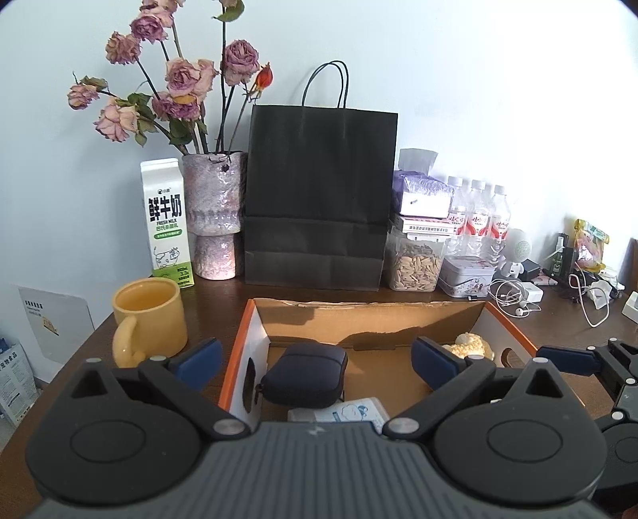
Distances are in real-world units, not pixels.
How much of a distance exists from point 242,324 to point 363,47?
577 millimetres

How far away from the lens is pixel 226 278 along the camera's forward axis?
56.9cm

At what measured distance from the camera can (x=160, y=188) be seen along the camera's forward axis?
1.429 ft

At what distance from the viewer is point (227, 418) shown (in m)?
0.062

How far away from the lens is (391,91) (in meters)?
0.530

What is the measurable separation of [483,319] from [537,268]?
0.423m

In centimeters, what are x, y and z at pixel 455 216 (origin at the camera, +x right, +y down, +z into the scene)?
(29.4, -10.7, 57.9)

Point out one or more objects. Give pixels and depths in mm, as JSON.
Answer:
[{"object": "tin", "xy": [467, 276], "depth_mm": 536}, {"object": "dark blue zip pouch", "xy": [305, 373], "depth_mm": 261}, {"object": "white tissue pack", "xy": [343, 411], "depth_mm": 234}, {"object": "milk carton", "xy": [168, 224], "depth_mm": 465}, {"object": "yellow mug", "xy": [152, 319], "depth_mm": 309}, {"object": "seed jar", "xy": [415, 260], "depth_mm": 539}]

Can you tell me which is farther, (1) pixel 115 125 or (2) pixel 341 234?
(2) pixel 341 234

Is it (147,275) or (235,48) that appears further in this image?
(147,275)

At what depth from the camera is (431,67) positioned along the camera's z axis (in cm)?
50.6

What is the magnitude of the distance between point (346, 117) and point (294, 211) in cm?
18.9

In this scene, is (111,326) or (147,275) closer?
(111,326)

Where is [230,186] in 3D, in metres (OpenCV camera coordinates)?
(-0.154, -0.141, 0.498)

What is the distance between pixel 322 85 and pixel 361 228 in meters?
0.304

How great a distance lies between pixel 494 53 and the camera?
48.0 centimetres

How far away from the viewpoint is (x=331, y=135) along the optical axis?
47.6 cm

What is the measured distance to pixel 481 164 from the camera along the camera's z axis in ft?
1.918
